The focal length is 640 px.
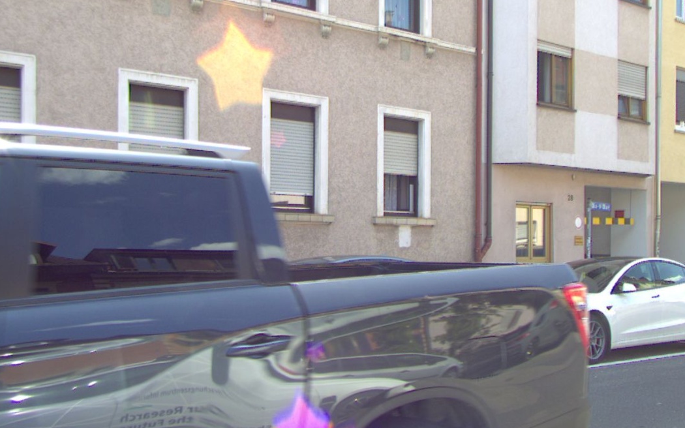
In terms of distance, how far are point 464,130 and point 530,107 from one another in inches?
59.6

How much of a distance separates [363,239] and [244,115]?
26.6 ft

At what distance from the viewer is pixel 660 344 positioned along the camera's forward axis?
415 inches

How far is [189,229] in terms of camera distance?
2212 millimetres

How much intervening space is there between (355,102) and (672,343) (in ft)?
21.3

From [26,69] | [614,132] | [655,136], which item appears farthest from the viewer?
[655,136]

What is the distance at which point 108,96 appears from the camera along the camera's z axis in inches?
360

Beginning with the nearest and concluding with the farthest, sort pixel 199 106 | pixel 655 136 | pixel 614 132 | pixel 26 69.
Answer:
pixel 26 69
pixel 199 106
pixel 614 132
pixel 655 136

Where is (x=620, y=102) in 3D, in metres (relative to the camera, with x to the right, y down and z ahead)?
(6.46, -2.49, 15.70)

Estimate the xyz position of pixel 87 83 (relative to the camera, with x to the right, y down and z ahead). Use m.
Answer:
(-3.65, -1.79, 8.98)

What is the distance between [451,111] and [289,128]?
3667mm

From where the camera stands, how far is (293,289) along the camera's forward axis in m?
2.38

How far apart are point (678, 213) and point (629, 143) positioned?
206 inches

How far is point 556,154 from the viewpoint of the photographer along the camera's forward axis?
14047 millimetres

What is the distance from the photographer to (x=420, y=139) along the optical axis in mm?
12572

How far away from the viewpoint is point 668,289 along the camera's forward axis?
10.2 meters

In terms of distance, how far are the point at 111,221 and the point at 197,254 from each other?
0.41 meters

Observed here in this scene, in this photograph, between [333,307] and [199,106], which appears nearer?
[333,307]

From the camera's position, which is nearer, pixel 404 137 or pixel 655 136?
pixel 404 137

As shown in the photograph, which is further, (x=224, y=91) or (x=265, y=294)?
(x=224, y=91)

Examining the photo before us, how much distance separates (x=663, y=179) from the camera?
1765 centimetres

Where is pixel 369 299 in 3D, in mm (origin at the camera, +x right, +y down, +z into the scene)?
(100, 322, 2515)

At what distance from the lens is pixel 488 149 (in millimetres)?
13535
